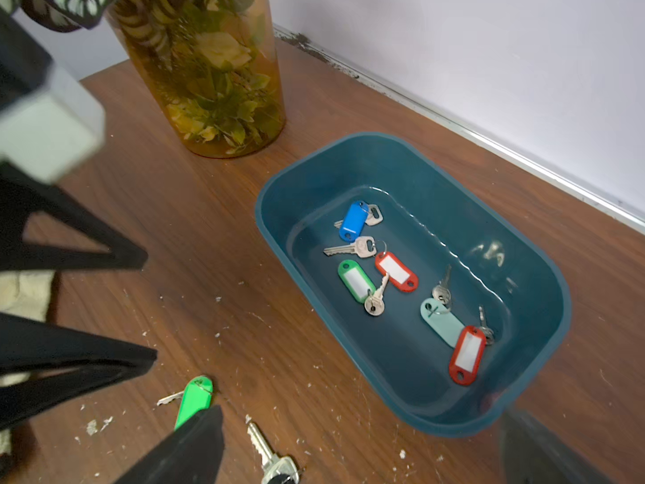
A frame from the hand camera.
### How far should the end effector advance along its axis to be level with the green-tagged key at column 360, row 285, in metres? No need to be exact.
0.19 metres.

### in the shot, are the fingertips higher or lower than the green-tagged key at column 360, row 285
Lower.

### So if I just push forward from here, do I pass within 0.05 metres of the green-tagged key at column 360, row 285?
No.

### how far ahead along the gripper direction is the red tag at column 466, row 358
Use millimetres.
133 millimetres.

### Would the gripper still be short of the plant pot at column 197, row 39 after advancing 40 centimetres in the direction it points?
No.

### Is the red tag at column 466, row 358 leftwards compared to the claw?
No.

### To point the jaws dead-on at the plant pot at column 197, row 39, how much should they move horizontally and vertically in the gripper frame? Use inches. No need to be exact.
Left 6 inches and up 5 inches.

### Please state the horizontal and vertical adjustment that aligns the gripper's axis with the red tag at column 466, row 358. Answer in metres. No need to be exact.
Right 0.10 metres and down 0.10 metres.

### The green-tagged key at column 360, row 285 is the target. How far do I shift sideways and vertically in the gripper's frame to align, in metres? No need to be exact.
Right 0.01 metres and down 0.07 metres.

